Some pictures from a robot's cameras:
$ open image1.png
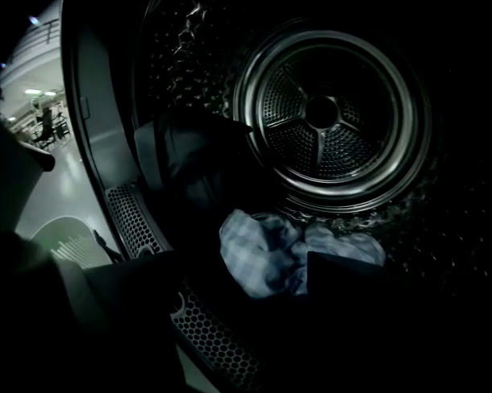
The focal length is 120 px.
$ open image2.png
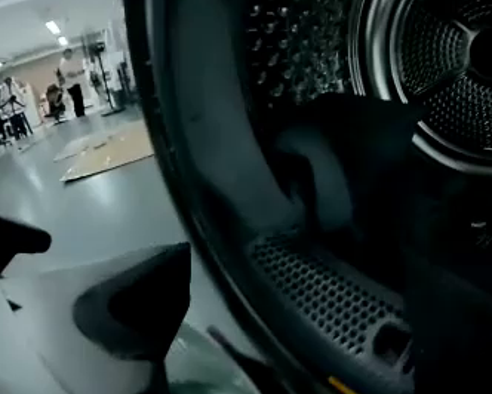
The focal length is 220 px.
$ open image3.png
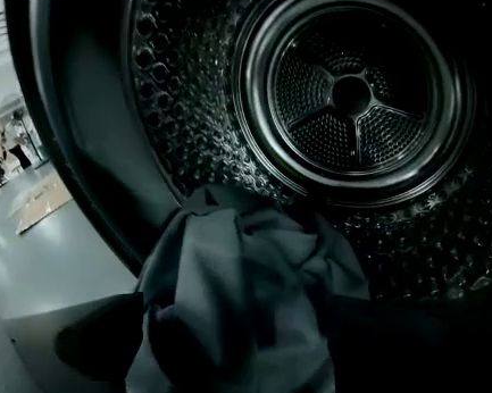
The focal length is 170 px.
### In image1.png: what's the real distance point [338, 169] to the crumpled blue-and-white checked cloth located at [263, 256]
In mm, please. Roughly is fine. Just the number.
345

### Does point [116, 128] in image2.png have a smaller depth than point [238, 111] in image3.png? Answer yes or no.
No

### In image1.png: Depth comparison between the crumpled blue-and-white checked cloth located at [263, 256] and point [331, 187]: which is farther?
point [331, 187]

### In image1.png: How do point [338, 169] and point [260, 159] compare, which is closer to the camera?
point [338, 169]

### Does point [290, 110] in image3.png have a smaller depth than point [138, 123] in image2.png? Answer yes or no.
Yes

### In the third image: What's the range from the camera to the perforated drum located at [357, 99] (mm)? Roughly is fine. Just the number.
353

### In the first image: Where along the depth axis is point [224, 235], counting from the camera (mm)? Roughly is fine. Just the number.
160

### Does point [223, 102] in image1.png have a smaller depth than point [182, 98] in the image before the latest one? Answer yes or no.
No

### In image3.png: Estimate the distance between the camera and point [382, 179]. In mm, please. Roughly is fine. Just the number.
396

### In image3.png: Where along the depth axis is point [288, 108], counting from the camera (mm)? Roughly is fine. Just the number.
448

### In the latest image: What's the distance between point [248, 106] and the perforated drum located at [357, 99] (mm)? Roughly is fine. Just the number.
277

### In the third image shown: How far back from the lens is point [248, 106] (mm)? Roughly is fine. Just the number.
455

